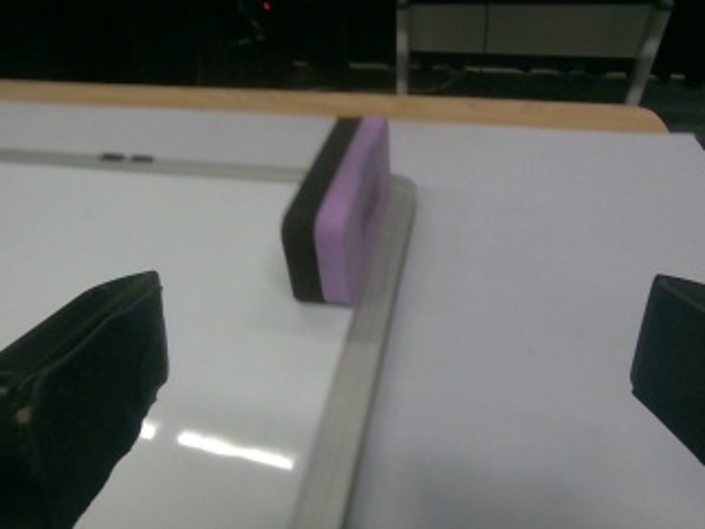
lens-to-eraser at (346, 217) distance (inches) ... 8
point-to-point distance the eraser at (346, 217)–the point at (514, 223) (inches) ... 5
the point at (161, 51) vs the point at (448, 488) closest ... point at (448, 488)
